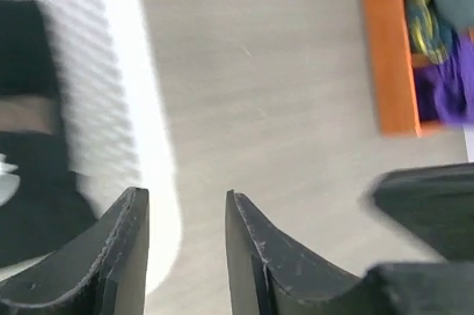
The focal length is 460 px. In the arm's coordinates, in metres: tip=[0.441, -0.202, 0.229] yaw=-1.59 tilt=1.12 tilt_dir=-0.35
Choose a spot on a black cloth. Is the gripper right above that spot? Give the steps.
Black cloth: at (42, 211)
Where the gripper would land: (67, 202)
Gap right in the picture ≈ -0.014 m
Gap up in the picture ≈ -0.005 m
Picture right, in the arm's axes = (cos(yaw), sin(yaw)) = (cos(-1.59), sin(-1.59)) = (-0.019, -1.000)
Picture up, in the arm's axes = (-sin(yaw), cos(yaw)) = (1.000, -0.019)
Move = gap right × picture right + gap up × picture up = -0.014 × (-0.019, -1.000) + (-0.005) × (1.000, -0.019) = (-0.005, 0.014) m
Goal = tip + move = (0.441, -0.202) + (-0.005, 0.014) = (0.436, -0.188) m
Distance to move = √((-0.005)² + 0.014²) = 0.015 m
Lined up (within 0.02 m)? 0.015 < 0.02, so yes
